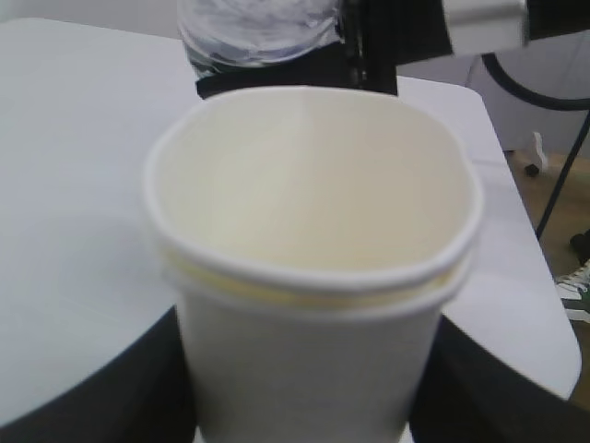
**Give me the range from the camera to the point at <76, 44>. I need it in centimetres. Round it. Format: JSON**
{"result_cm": 52}

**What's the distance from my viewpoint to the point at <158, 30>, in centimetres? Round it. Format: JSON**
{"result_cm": 61}

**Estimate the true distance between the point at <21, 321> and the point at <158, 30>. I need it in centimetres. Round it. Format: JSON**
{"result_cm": 50}

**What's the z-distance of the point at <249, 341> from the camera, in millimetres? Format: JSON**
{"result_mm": 73}

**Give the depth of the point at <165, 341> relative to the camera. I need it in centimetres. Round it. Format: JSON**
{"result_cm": 9}

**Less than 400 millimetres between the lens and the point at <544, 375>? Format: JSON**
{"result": true}

